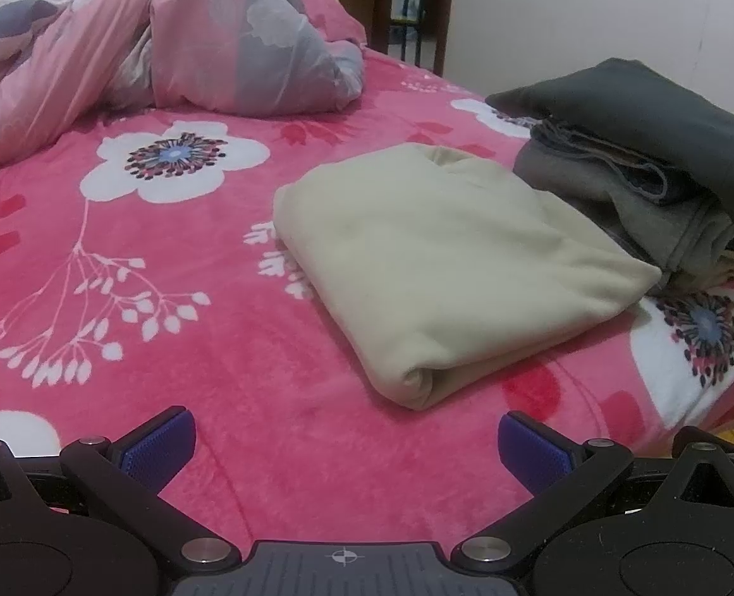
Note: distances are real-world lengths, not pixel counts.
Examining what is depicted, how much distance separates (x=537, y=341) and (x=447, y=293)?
6.9 cm

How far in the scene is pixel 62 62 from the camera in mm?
534

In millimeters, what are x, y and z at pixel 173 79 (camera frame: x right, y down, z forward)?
(-297, -342, 636)

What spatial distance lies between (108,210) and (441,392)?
1.275 feet

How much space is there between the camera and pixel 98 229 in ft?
1.36

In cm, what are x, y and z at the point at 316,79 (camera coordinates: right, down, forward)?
(-7.1, -31.8, 63.6)

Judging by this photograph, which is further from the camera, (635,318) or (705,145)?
(635,318)

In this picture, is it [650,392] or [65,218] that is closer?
[650,392]

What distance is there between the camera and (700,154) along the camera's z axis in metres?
0.28

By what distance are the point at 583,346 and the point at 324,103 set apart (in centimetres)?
53.5

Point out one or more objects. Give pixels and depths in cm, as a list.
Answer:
- crumpled pink quilt (61, 32): 52.9 cm
- cream garment (456, 266): 30.3 cm
- bed (193, 329): 31.1 cm

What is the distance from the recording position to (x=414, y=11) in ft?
10.15

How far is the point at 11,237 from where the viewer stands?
401mm

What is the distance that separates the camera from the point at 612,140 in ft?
1.17

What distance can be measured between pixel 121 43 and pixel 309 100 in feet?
1.05

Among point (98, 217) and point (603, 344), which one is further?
point (98, 217)

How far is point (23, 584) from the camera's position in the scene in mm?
41

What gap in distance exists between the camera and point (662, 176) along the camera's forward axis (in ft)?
1.07
